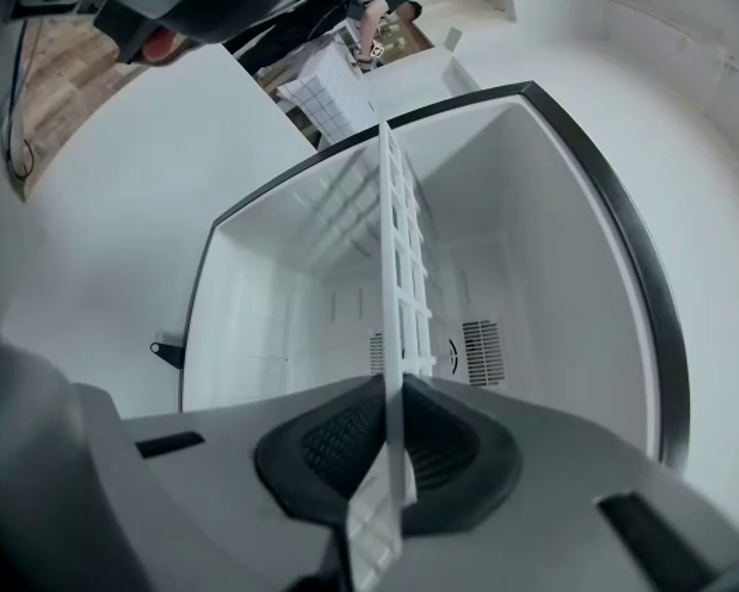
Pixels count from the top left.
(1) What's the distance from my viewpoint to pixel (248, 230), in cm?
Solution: The camera is 28.5 cm from pixel (248, 230).
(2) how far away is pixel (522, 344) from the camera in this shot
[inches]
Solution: 9.1 in.
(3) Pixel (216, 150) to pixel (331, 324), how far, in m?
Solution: They're about 0.422 m apart.
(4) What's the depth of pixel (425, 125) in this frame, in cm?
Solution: 13.9 cm.
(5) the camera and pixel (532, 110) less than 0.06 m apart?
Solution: No
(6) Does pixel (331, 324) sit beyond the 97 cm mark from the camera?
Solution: No
